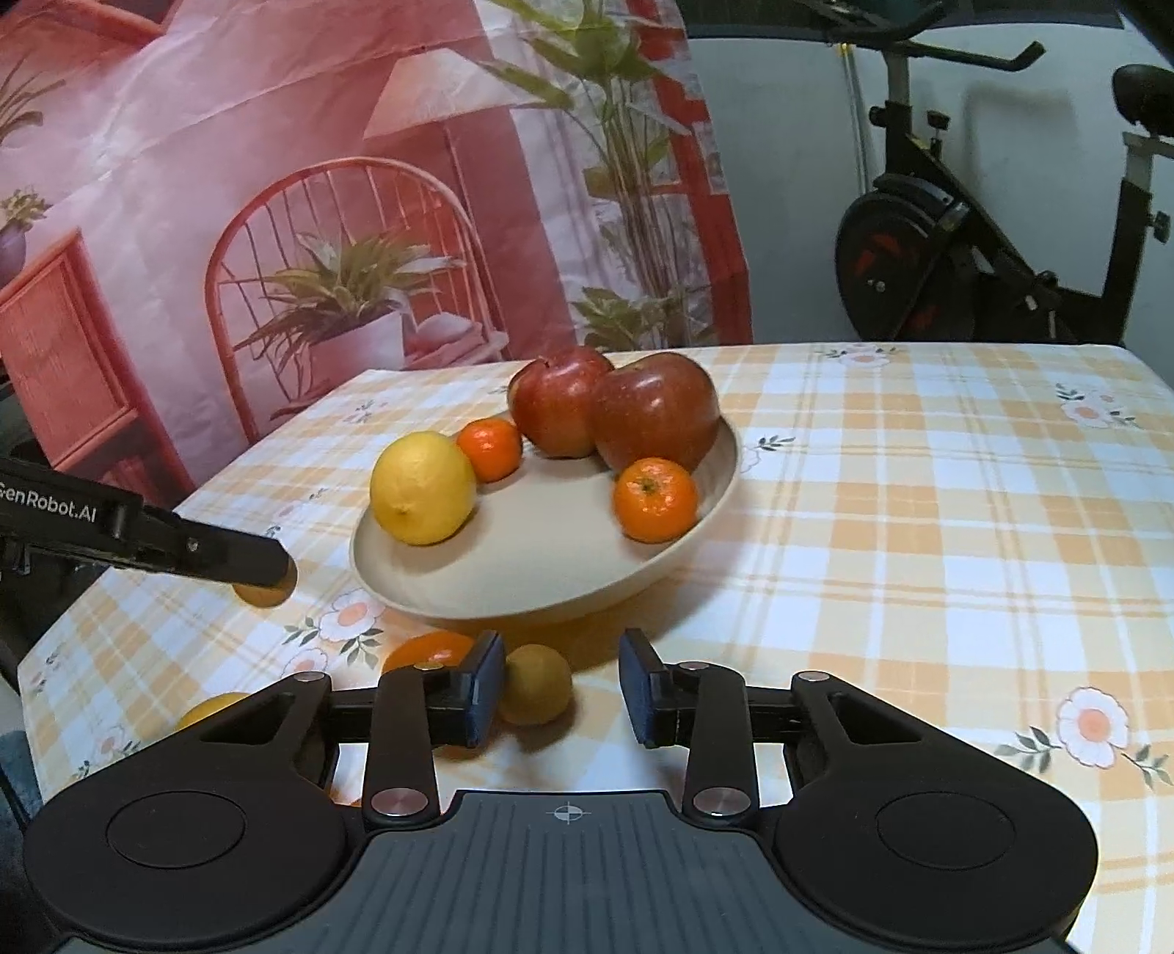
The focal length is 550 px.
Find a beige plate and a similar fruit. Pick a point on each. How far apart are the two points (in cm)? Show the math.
Beige plate: pixel (540, 555), depth ≈ 24.9 cm
Similar fruit: pixel (422, 481), depth ≈ 25.1 cm
Gap in the image plane ≈ 6.5 cm
Depth gap = 25.1 - 24.9 = 0.2 cm
Distance = sqrt(gap in the image plane^2 + depth gap^2) = sqrt(6.5^2 + 0.2^2) = 6.5 cm
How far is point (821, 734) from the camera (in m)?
0.068
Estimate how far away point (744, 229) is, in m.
1.288
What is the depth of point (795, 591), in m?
0.190
